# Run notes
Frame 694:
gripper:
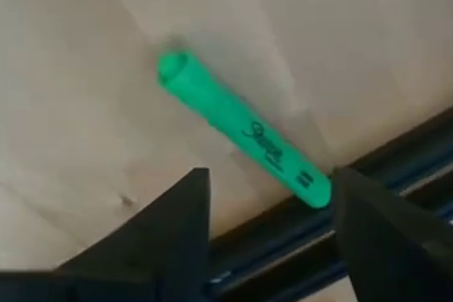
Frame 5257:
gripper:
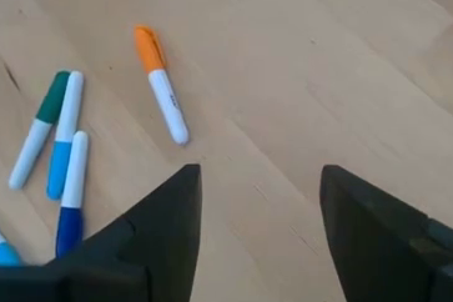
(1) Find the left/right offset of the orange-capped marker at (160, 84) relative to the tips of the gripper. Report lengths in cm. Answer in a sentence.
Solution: The lateral shift required before the jaws line up with the orange-capped marker at (160, 84) is 5.4 cm to the left.
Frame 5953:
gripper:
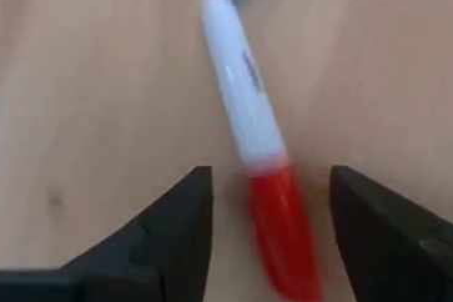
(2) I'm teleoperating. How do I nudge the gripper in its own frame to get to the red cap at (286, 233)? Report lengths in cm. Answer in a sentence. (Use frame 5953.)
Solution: Measured from the fingertips in the gripper frame, the red cap at (286, 233) lies 0.5 cm to the right, 0.5 cm down and 1.3 cm back.
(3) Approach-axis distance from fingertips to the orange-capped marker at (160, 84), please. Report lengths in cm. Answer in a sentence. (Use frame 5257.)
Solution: The along-axis distance from the fingertips to the orange-capped marker at (160, 84) works out to 16.3 cm.
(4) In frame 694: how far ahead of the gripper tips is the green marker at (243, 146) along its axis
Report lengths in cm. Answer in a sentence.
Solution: Depth-wise, along the approach, the green marker at (243, 146) lies in front of the fingers by 8.5 cm.
